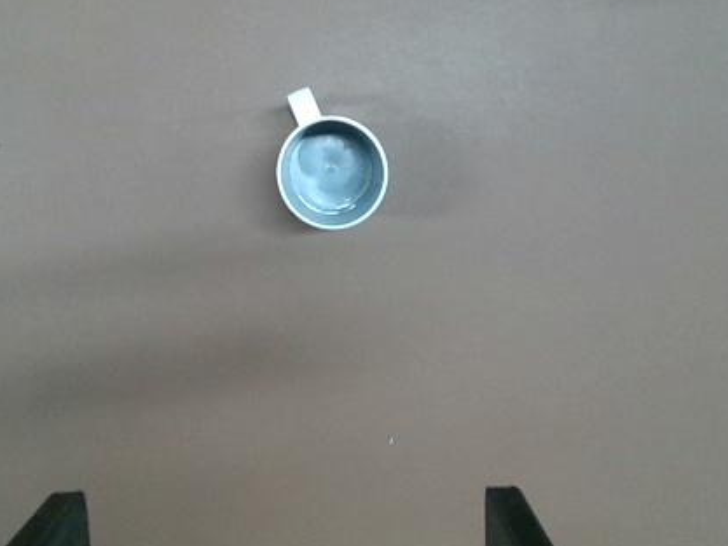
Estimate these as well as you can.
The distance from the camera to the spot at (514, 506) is 13.8 cm.
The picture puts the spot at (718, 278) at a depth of 62.1 cm.
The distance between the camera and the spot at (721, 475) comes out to 66.0 cm.
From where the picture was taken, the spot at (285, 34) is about 56.1 cm away.
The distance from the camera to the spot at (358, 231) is 59.8 cm.
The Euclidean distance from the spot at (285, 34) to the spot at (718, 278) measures 44.1 cm.
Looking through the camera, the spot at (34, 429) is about 62.1 cm away.
